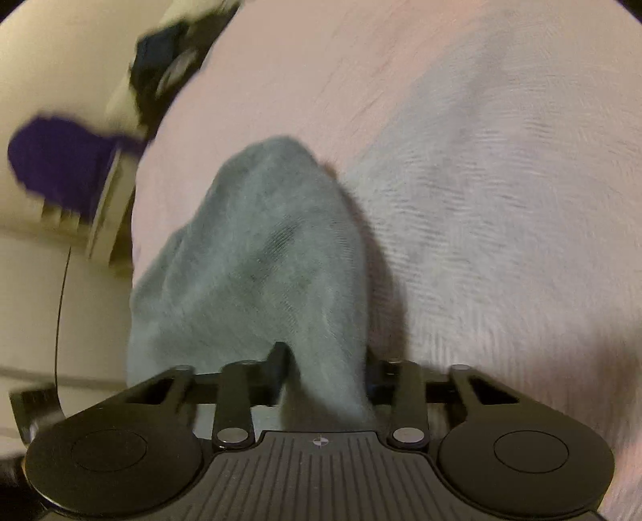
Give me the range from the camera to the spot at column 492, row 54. 4.4 inches.
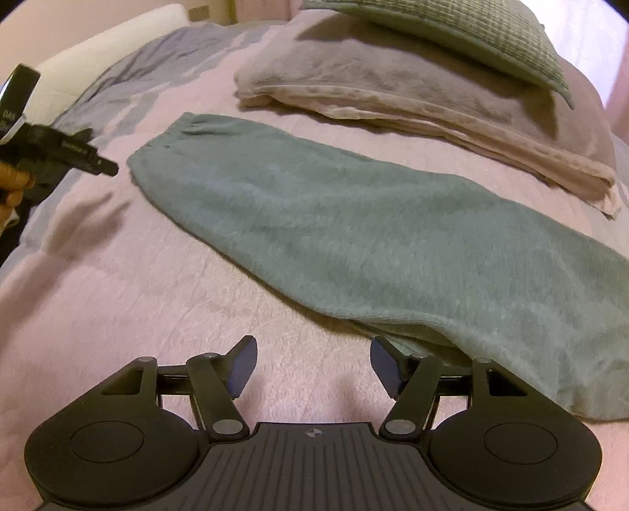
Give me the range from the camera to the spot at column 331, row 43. 14.4 inches.
